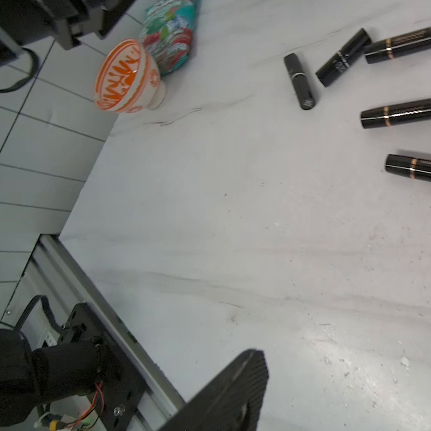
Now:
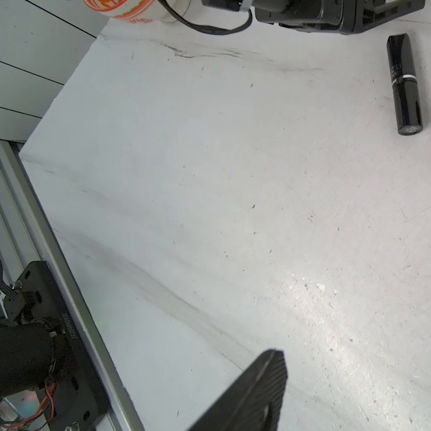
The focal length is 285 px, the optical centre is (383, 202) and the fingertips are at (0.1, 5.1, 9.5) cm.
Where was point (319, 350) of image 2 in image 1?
[283, 264]
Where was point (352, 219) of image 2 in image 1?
[288, 173]
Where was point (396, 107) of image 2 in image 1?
[296, 93]
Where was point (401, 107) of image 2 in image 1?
[298, 92]
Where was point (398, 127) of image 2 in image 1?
[300, 105]
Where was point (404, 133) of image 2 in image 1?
[305, 107]
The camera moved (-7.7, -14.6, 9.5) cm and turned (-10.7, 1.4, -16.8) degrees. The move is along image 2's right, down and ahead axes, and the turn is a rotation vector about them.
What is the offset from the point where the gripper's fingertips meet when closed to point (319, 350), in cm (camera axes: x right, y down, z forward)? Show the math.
In image 1: (283, 264)
Lens distortion: small
Corrected for the turn = (283, 264) rotated by (10.7, -1.4, 16.8) degrees = (271, 179)
Shift in y = 179 - 350 = -171 px
Pixels from centre = 179 - 202 = -23 px
Depth = (focal length * move down - pixels from centre * move ahead) / shift = (285 * (-14.6) - (-23) * 9.5) / (-171) = (-4161 - (-218.5)) / (-171) = -3942.5 / (-171) = 23.1 cm
Right of the camera ≈ -5.2 cm
Down from the camera ≈ 11.1 cm
Offset = (right, down, depth) - fingertips = (-5.2, 11.1, 23.1) - (0.1, 5.1, 9.5) = (-5.3, 6.0, 13.6) cm
Between the fingers? no
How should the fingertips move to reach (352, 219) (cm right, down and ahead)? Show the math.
In image 1: (288, 173)
Lens distortion: small
Corrected for the turn = (288, 173) rotated by (10.7, -1.4, 16.8) degrees = (297, 88)
Shift in y = 88 - 219 = -131 px
Pixels from centre = 88 - 202 = -114 px
Depth = (focal length * move down - pixels from centre * move ahead) / shift = (285 * (-14.6) - (-114) * 9.5) / (-131) = (-4161 - (-1083)) / (-131) = -3078 / (-131) = 23.5 cm
Right of the camera = (x - centre x) * depth / focal length = (352 - 383) * 23.5 / 285 = -2.6 cm
Down from the camera = (y - centre y) * depth / focal length = (219 - 202) * 23.5 / 285 = 1.4 cm
Offset = (right, down, depth) - fingertips = (-2.6, 1.4, 23.5) - (0.1, 5.1, 9.5) = (-2.7, -3.7, 14.0) cm
Between the fingers? no
